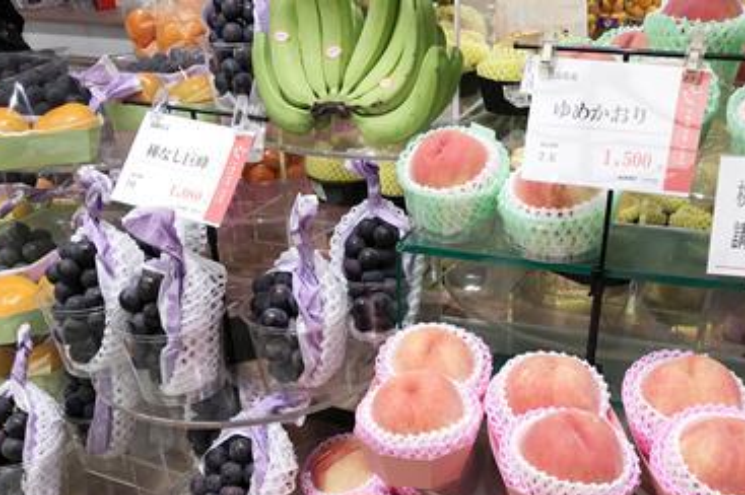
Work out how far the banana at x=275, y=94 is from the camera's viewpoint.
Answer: 1.27m
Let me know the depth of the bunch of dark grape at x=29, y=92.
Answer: 1.38m
